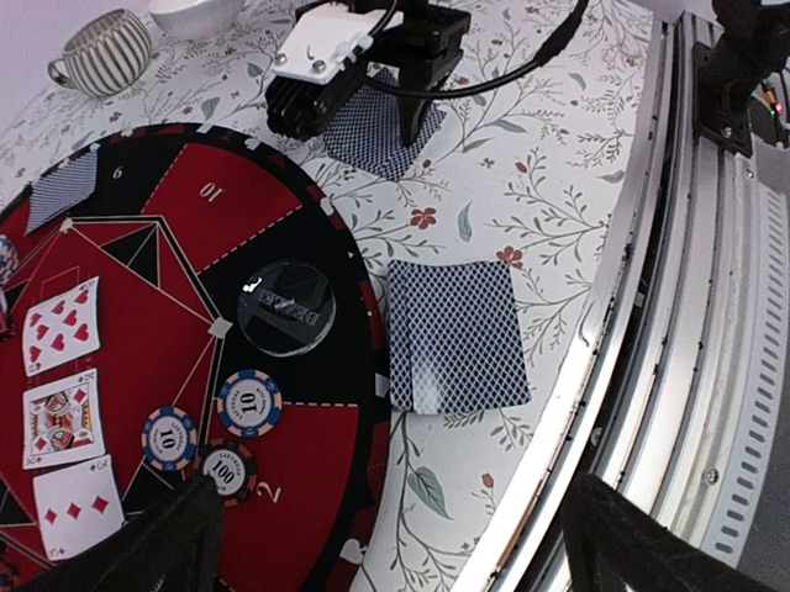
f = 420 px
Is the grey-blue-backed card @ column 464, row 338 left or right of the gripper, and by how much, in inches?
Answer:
1.5 in to the right
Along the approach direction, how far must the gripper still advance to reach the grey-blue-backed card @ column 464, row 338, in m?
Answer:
roughly 0.131 m
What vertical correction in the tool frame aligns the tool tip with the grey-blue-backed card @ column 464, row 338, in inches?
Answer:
1.3 in down
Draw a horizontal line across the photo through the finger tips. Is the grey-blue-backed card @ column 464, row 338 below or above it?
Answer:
above
